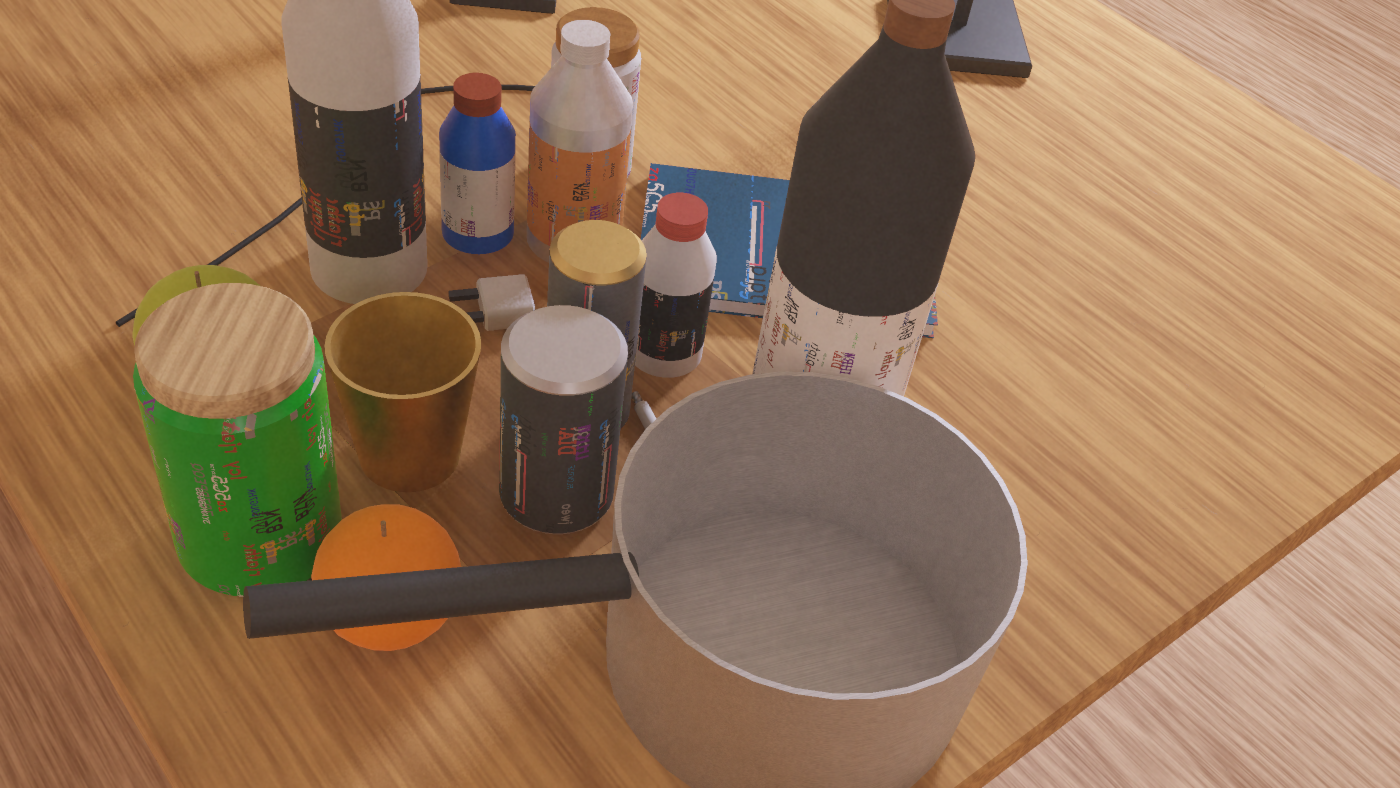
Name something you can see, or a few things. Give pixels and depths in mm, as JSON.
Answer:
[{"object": "bottle", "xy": [870, 209], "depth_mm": 678}, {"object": "jar", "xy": [238, 433], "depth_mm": 657}]

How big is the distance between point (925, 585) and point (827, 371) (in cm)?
14.0

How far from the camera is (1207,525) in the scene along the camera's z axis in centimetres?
86.2

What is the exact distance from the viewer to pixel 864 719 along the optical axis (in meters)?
0.628

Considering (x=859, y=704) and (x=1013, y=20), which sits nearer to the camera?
(x=859, y=704)

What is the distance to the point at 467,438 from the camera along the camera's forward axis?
0.845 m

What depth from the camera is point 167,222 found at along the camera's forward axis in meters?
0.950

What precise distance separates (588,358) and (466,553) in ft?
0.462

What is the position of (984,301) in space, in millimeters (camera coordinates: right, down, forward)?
(198, -64, 985)

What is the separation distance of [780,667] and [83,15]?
77.0cm

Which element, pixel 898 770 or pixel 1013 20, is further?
pixel 1013 20

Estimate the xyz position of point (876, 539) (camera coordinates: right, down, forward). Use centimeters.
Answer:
(10.2, 8.4, 81.6)

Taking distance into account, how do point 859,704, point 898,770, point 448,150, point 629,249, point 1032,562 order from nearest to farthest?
point 859,704 < point 898,770 < point 629,249 < point 1032,562 < point 448,150

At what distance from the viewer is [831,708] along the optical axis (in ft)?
2.028

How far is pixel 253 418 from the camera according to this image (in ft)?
2.161

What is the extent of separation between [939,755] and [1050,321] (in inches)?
14.40

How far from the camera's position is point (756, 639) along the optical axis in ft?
2.505

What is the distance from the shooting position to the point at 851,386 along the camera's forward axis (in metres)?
0.751
